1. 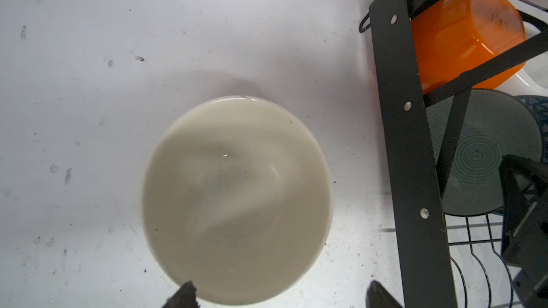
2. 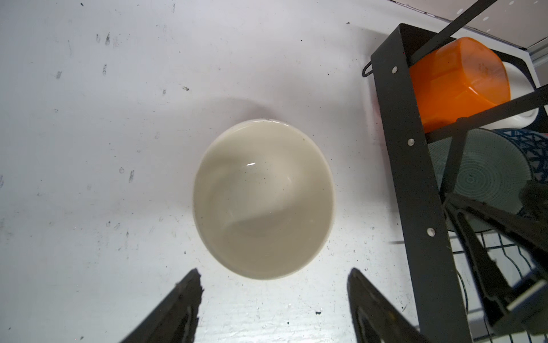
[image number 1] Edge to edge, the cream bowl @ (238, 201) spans 0.11 metres.
